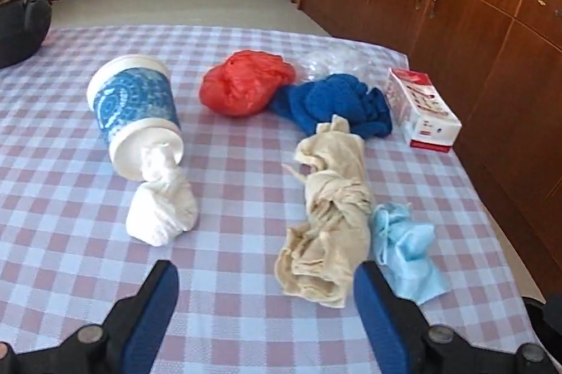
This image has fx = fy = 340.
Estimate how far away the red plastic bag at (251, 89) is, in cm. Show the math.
True size ≈ 5.6 cm
Opposite edges: (225, 60), (266, 106)
Size in the image = √((266 − 225)² + (106 − 60)²) = 62 px
Depth = focal length × true size ÷ size in the image = 340 × 5.6 ÷ 62 = 30.7 cm
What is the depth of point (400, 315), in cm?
8.4
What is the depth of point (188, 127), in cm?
29.8
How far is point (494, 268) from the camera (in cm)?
21.7
